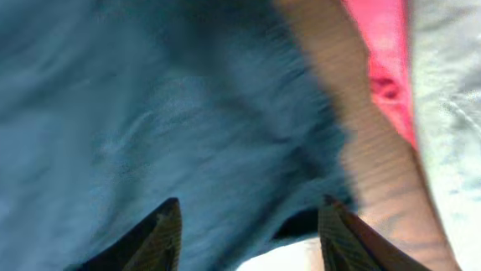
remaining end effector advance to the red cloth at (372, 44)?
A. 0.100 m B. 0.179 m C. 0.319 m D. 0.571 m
A
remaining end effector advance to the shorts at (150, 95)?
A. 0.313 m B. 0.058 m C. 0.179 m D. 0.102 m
D
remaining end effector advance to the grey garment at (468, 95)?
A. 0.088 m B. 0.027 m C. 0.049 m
A
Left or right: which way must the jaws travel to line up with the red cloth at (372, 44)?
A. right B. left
A
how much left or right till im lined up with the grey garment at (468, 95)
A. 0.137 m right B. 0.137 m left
A
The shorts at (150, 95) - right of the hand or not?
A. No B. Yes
A
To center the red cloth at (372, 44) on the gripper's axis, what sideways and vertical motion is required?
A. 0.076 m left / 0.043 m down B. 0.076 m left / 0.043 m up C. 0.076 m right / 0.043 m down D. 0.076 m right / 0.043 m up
D
